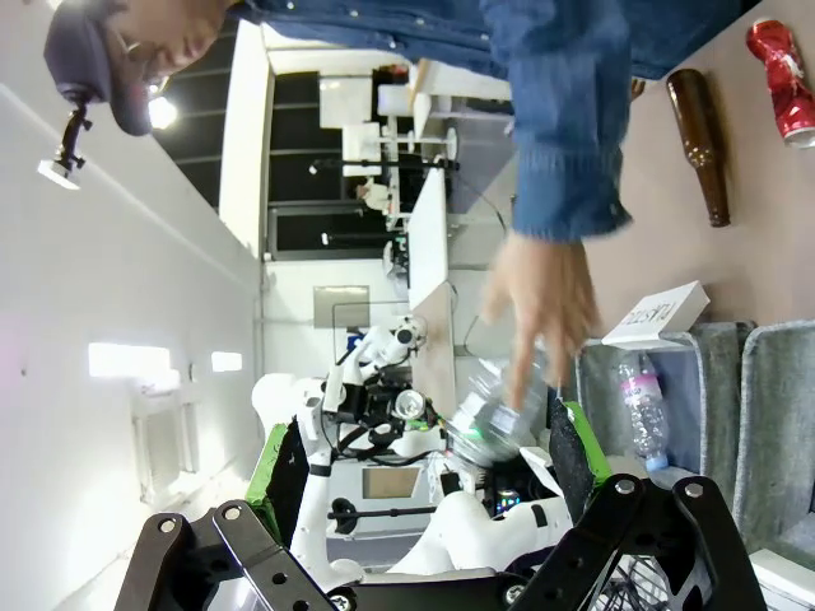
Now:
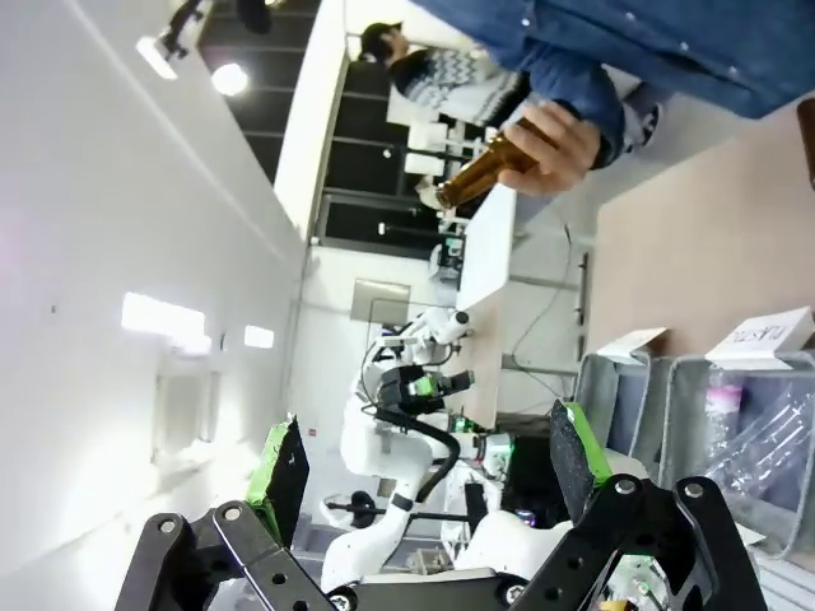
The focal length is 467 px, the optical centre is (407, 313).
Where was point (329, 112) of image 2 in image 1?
[262, 128]
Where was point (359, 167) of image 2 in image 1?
[300, 177]
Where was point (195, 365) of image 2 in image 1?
[167, 401]
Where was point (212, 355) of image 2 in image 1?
[182, 388]
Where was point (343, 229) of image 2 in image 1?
[293, 241]
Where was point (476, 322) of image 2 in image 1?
[426, 323]
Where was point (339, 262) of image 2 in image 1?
[295, 274]
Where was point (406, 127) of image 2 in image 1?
[340, 131]
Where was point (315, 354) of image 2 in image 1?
[285, 368]
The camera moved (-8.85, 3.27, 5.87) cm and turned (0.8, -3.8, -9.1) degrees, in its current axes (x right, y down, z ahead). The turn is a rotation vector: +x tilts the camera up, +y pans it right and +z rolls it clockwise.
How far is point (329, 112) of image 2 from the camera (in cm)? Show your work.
In image 1: (262, 128)
Lens distortion: too large to triangulate
Depth by eye ~ 557.0 cm
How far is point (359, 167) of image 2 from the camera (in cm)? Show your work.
In image 1: (300, 177)
Lens distortion: small
With the camera's turn undone = (300, 177) rotated by (-0.8, 3.8, 9.1) degrees = (354, 173)
Shift in y = 173 - 167 = 6 px, too small to triangulate
Depth by eye ~ 580.4 cm
